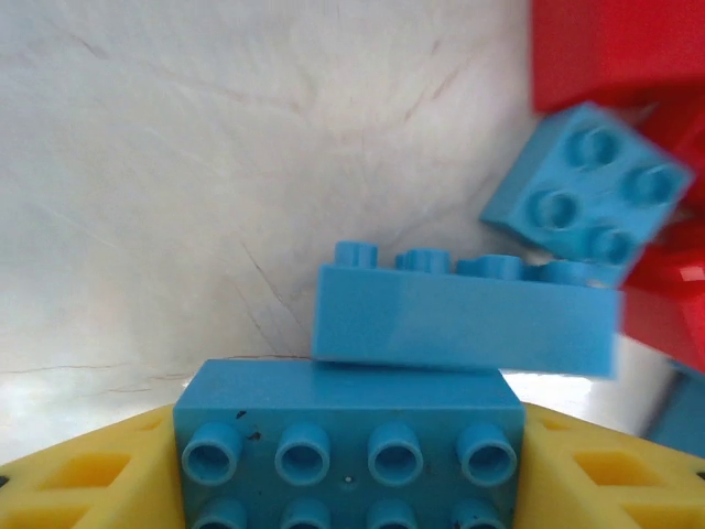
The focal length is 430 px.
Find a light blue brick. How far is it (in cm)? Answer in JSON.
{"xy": [288, 443], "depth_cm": 7.3}
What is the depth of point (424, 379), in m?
0.087
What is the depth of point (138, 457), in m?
0.068
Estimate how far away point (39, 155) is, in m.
0.112
